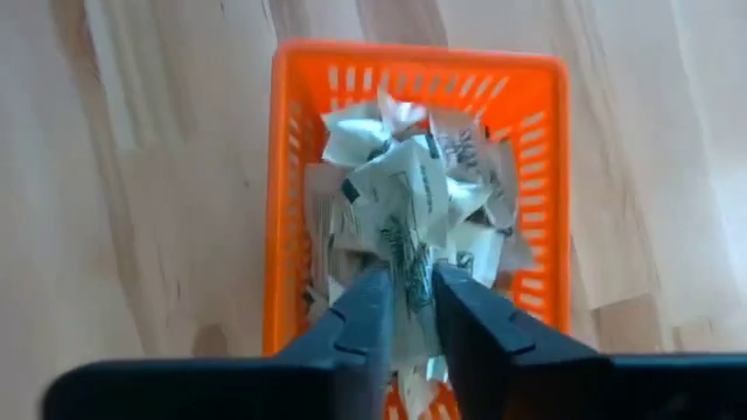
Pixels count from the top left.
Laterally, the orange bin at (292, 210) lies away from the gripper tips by 4.5 centimetres to the left.
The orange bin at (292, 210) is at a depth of 15.1 centimetres.
